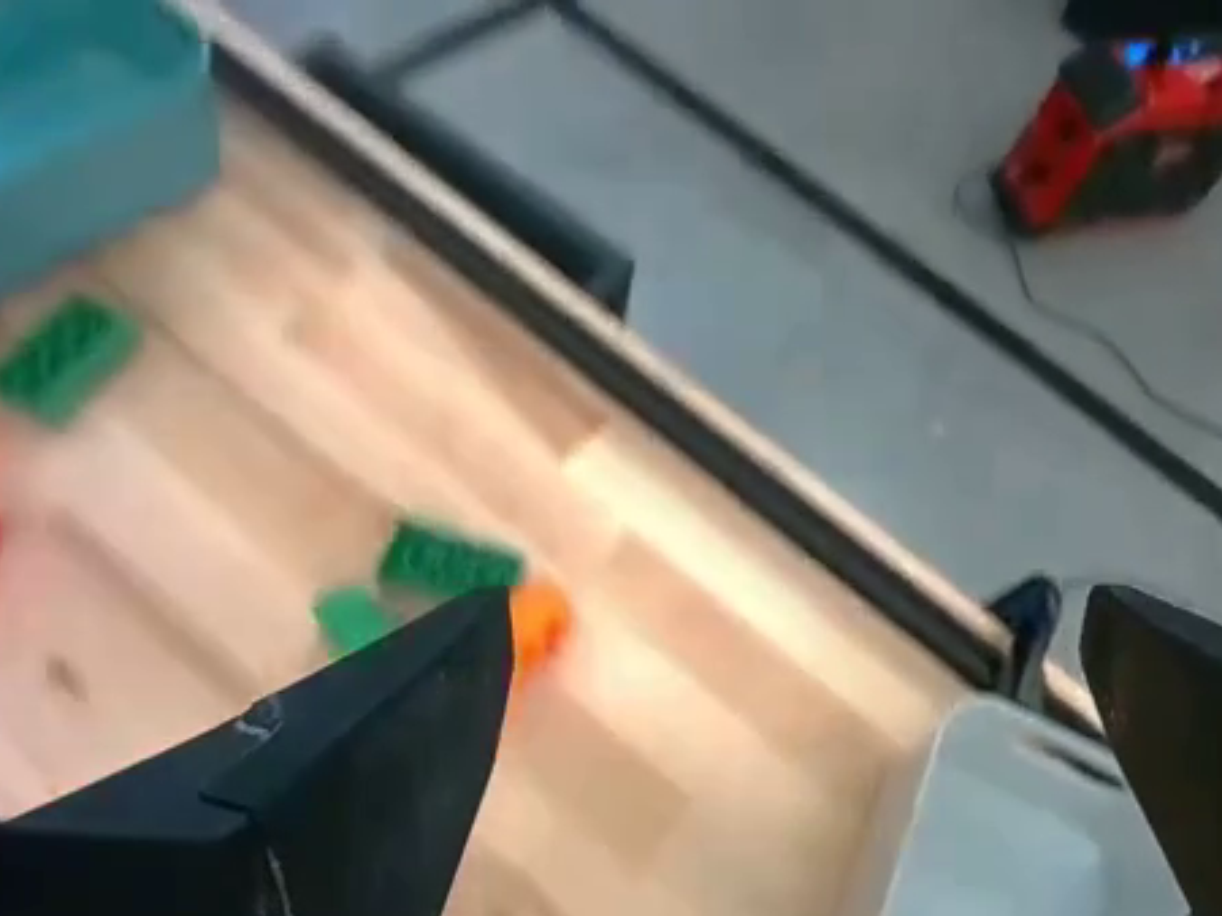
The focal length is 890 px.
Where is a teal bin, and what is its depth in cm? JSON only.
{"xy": [44, 96], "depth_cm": 50.9}
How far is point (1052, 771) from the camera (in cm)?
40.7
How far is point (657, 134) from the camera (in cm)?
180.8
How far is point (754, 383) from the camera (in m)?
1.571
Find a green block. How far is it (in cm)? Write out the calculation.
Pixel: (74, 350)
Edges: (15, 408), (113, 311)
Span in the image = sqrt((113 - 15)**2 + (408 - 311)**2) = 138 px
Real span ~ 6.5 cm
Depth = focal length * real span / span in the image = 890 * 6.5 / 138 = 41.9 cm
